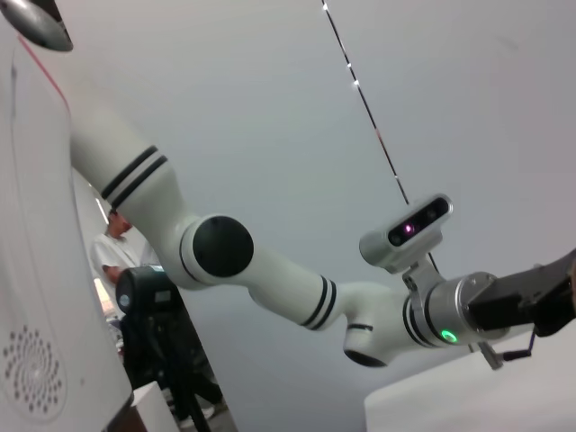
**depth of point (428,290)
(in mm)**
about 510 millimeters

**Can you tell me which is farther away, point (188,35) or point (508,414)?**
point (188,35)

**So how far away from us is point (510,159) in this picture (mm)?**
about 854 millimeters

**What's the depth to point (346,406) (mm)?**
about 886 millimeters

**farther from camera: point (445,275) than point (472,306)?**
yes

